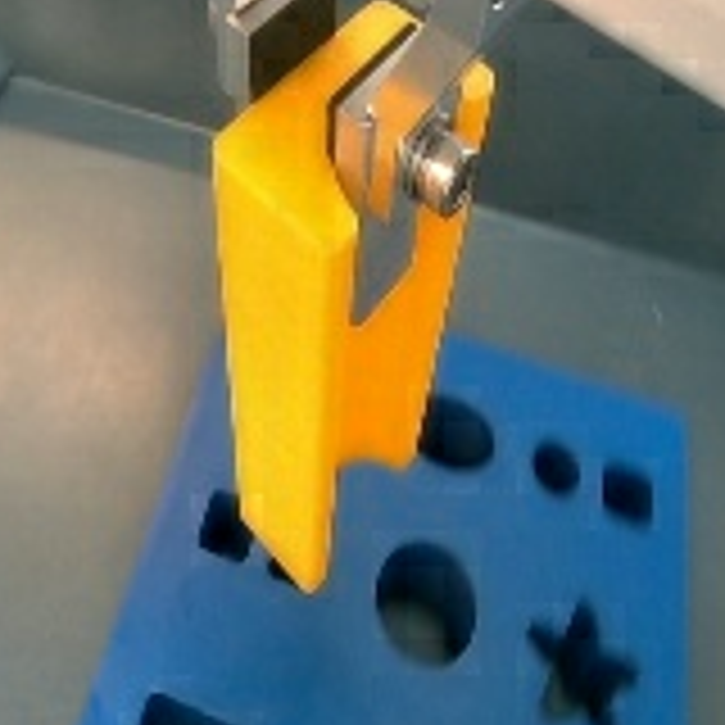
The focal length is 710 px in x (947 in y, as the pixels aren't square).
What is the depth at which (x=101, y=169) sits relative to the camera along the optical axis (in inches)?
18.21

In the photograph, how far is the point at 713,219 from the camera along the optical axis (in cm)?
44.7

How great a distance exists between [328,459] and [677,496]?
0.24 metres

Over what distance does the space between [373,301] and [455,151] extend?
0.04 metres

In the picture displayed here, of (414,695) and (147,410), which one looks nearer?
(414,695)

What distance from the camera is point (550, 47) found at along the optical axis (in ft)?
1.34

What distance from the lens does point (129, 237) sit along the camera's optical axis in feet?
1.44

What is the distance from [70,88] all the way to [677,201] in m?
0.41

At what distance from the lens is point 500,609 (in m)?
0.30

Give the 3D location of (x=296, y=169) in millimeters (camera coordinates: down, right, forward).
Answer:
(-24, -11, 119)

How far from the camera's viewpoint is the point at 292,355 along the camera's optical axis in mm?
137

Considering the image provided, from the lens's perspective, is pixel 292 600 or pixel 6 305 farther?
pixel 6 305

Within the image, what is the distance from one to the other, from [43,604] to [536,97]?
343 mm

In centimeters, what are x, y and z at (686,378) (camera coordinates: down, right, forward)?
(0.7, 18.7, 43.2)

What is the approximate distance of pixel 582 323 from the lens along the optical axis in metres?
0.44

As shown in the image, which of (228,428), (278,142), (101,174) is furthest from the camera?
(101,174)

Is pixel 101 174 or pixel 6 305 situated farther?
pixel 101 174

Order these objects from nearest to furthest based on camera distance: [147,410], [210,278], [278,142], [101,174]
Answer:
[278,142]
[147,410]
[210,278]
[101,174]

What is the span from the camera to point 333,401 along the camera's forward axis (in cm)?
14.3

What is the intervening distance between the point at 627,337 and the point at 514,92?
0.422 ft

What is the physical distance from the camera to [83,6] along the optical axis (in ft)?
1.50

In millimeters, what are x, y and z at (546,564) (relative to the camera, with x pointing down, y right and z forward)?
(66, 79, 314)

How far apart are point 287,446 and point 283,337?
2.8 cm
